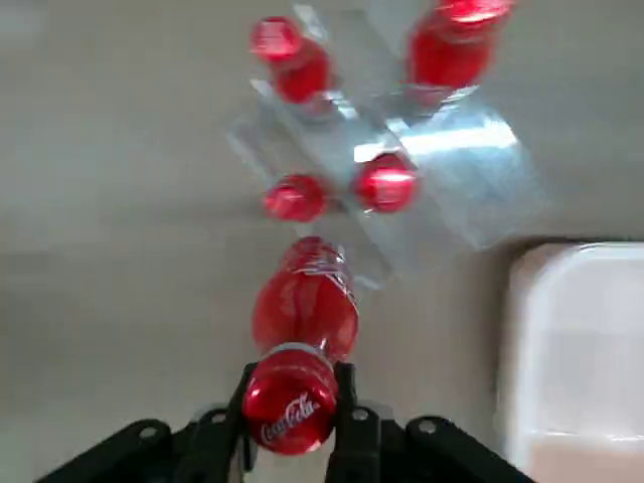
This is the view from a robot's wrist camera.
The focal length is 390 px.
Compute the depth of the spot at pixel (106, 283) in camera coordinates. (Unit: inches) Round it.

about 24in

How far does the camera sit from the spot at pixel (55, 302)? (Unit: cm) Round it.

about 64cm

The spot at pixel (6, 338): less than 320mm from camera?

no

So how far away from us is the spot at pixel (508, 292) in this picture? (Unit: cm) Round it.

about 50cm

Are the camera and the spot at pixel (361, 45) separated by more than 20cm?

yes

